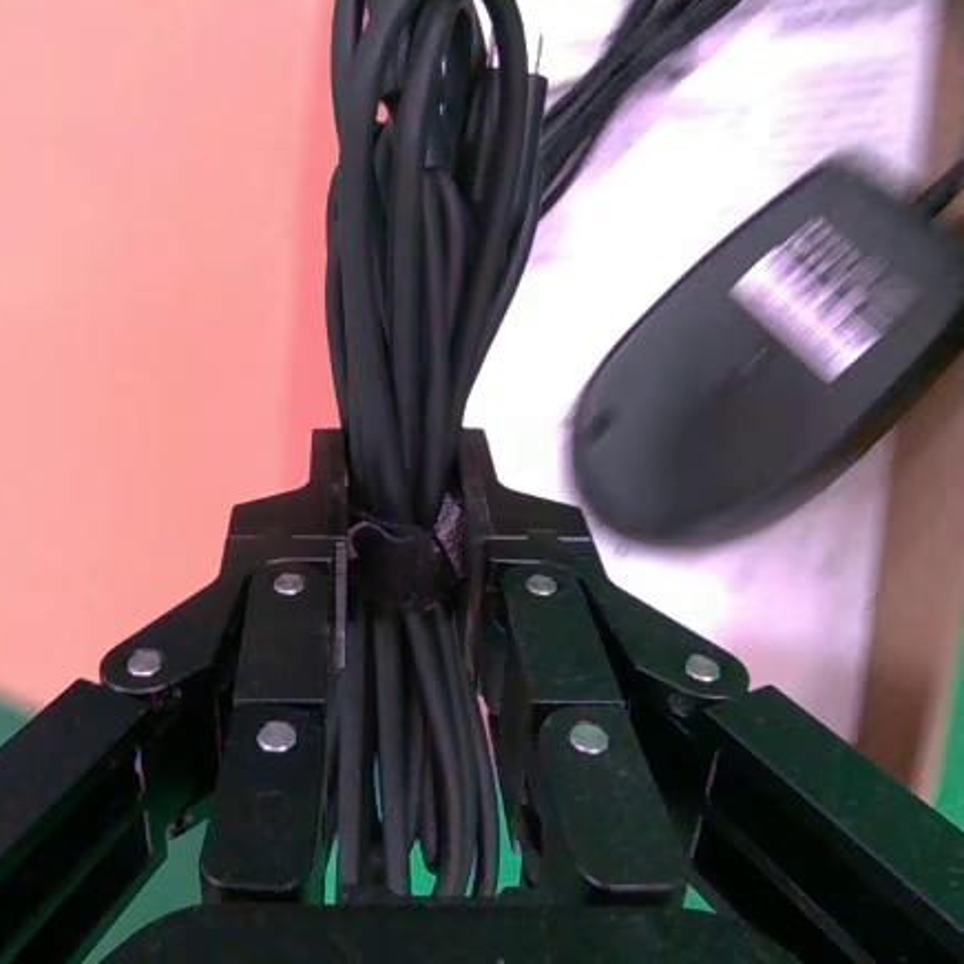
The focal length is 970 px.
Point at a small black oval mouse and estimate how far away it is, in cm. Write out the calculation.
Position in the image: (790, 346)
Edge pixels: (606, 521), (929, 219)
Apparent size = √((929 − 606)² + (521 − 219)²) = 442 px
Real size ≈ 10.1 cm
Depth = focal length × real size / apparent size = 970 × 10.1 / 442 = 22.2 cm
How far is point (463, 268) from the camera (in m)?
0.144
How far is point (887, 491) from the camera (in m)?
0.227
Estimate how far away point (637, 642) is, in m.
0.113
